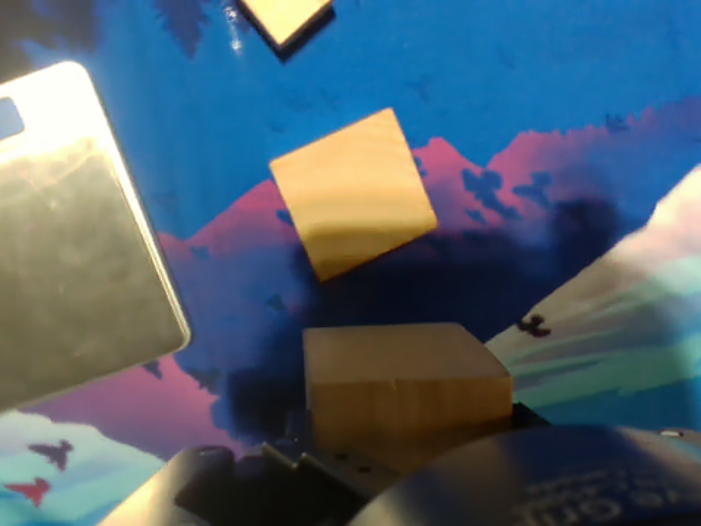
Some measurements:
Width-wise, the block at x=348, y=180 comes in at 4.8 cm.
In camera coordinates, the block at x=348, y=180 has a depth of 23.8 cm.
